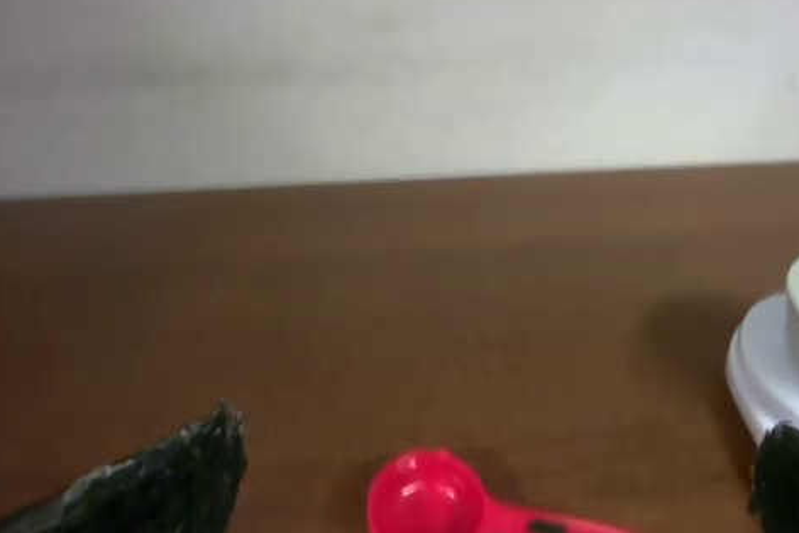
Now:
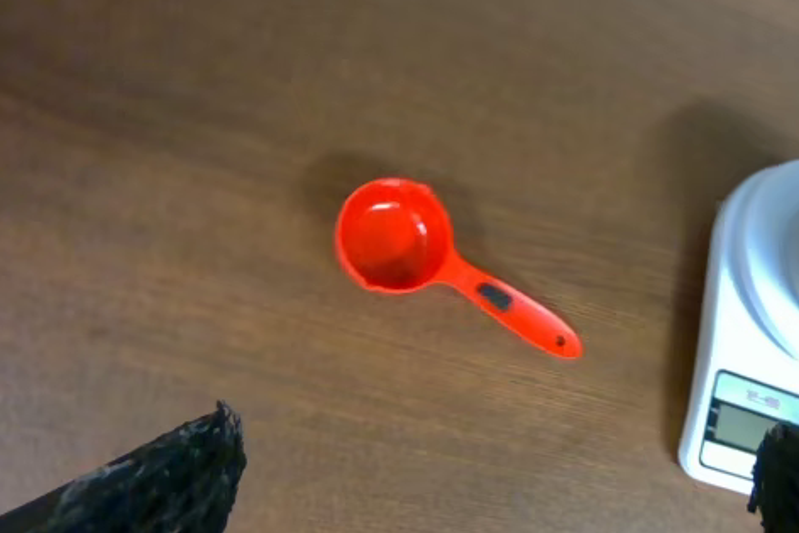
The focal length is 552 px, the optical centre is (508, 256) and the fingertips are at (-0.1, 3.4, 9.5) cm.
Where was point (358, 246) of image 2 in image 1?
out of view
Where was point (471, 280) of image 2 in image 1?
[516, 521]
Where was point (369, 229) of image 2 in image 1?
[402, 515]
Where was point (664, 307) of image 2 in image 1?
[728, 482]
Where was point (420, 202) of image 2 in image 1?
[441, 468]
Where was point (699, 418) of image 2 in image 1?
out of view
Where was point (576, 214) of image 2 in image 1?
[596, 430]
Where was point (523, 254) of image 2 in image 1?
[563, 486]
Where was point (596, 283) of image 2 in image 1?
[647, 485]
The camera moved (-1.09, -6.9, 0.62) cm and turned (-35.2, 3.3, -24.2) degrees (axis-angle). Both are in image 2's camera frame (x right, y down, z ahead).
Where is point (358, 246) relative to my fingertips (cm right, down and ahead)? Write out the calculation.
In image 1: out of view, so can't triangulate
Depth ≈ 28.7 cm
Right of the camera = (x − centre x) × depth / focal length = (358 − 508) × 28.7 / 552 = -7.8 cm
Down from the camera = (y − centre y) × depth / focal length = (246 − 256) × 28.7 / 552 = -0.5 cm
From the fingertips = (right, down, depth) − fingertips = (-7.8, -0.5, 28.7) − (-0.1, 3.4, 9.5) = (-7.7, -3.9, 19.2) cm
Between the fingers? no
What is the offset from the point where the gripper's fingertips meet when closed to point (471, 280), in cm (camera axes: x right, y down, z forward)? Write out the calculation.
In image 1: (516, 521)
Lens distortion: small
Without the rotation = (516, 521) rotated by (35.2, -3.3, 24.2) degrees = (453, 148)
Disparity in y = 148 − 280 = -132 px
Pixels from centre = 148 − 256 = -108 px
Depth = (focal length × move down − pixels from centre × move ahead) / disparity = (552 × (-6.9) − (-108) × 0.62) / (-132) = (-3808.8 − (-66.96)) / (-132) = -3741.84 / (-132) = 28.3 cm
Right of the camera = (x − centre x) × depth / focal length = (471 − 508) × 28.3 / 552 = -1.9 cm
Down from the camera = (y − centre y) × depth / focal length = (280 − 256) × 28.3 / 552 = 1.2 cm
From the fingertips = (right, down, depth) − fingertips = (-1.9, 1.2, 28.3) − (-0.1, 3.4, 9.5) = (-1.8, -2.2, 18.8) cm
Between the fingers? no
